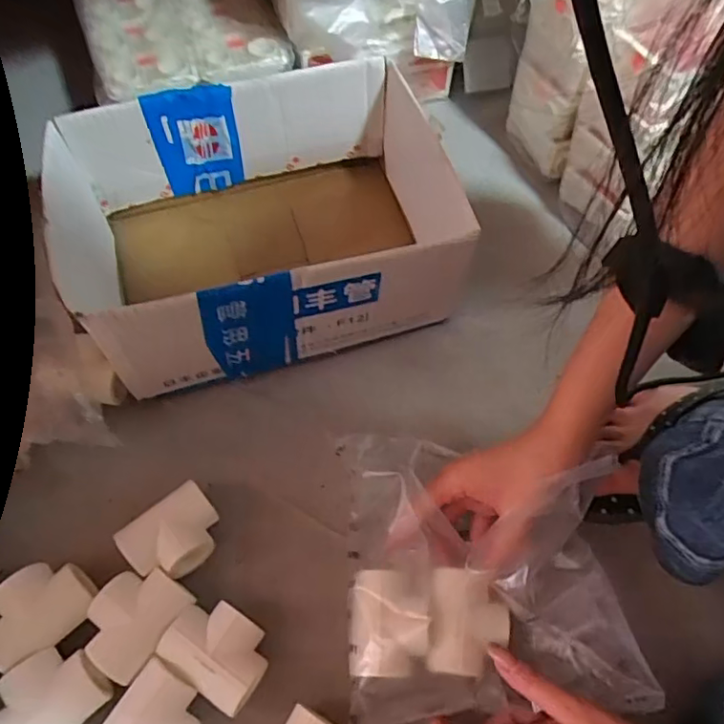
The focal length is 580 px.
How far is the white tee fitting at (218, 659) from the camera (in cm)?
37.3
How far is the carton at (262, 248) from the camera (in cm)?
47.8
